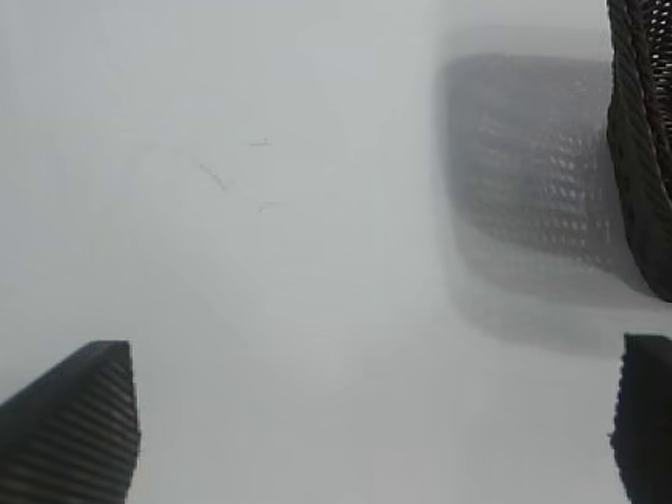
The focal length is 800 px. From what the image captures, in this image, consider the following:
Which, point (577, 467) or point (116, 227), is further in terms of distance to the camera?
point (116, 227)

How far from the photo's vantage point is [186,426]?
0.364m

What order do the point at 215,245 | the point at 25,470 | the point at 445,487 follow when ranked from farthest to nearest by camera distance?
the point at 215,245
the point at 445,487
the point at 25,470

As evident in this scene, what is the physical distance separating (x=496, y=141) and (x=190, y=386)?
22.4 centimetres

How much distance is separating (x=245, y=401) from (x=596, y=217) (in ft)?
0.702

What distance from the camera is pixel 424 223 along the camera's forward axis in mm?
432

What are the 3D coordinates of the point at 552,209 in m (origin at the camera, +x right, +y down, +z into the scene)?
(0.120, -0.023, 0.440)

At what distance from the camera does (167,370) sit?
1.244 ft

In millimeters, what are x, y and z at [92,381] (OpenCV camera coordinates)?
(-29, 15, 100)

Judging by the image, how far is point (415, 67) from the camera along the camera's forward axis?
50.1 cm

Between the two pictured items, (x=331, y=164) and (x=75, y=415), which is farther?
(x=331, y=164)

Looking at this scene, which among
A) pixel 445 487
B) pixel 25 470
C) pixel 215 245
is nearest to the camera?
pixel 25 470

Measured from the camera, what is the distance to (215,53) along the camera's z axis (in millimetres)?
501

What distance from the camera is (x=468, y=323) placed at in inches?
15.67

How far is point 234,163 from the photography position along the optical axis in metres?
0.452

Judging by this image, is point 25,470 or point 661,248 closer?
point 25,470

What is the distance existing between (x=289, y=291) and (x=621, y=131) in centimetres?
19.9

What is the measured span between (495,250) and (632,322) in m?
0.077

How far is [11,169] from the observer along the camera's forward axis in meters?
0.443

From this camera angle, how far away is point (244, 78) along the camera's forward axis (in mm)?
489

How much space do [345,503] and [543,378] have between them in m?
0.111

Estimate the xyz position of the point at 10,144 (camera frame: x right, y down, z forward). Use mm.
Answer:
(-178, -60, 453)

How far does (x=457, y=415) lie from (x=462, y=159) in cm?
15.6
